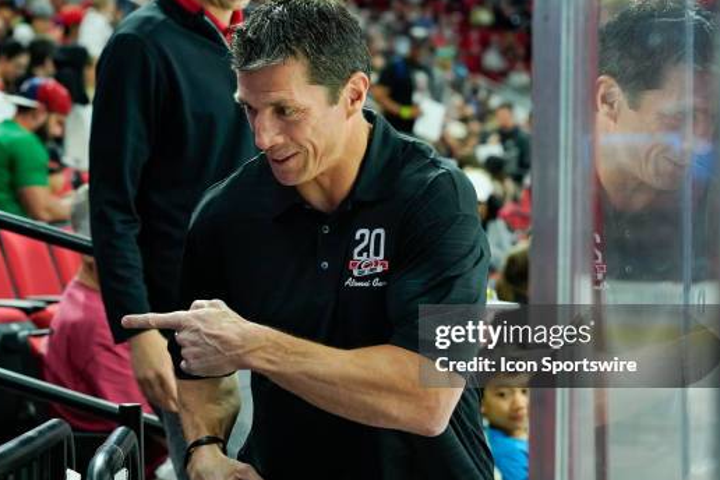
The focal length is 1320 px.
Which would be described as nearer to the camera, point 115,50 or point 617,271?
point 617,271

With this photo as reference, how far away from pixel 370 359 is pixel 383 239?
0.20 m

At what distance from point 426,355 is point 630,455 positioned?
414 millimetres

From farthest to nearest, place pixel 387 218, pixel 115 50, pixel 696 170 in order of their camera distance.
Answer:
1. pixel 115 50
2. pixel 387 218
3. pixel 696 170

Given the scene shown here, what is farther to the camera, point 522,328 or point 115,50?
point 115,50

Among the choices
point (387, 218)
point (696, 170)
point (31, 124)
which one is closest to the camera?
point (696, 170)

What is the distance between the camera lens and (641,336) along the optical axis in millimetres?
1631

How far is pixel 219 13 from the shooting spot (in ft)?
9.38

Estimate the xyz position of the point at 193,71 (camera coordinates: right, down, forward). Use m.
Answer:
(-0.35, -0.35, 2.77)

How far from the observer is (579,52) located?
177 centimetres

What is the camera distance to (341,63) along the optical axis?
2.05 metres

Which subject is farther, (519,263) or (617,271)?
(519,263)

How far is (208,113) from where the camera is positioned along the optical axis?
9.01 ft

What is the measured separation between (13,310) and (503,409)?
2238mm

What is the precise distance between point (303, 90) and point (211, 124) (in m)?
0.76

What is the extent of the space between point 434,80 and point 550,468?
14047mm

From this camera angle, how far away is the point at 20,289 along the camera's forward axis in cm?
588

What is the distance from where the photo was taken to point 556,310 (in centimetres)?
175

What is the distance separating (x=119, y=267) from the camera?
2.70 meters

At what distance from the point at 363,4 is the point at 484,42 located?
2.74 m

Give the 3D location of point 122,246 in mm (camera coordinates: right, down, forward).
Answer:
(-490, 13, 2722)

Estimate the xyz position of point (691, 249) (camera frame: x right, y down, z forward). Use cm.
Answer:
(37, 1, 148)

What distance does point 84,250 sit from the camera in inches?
148
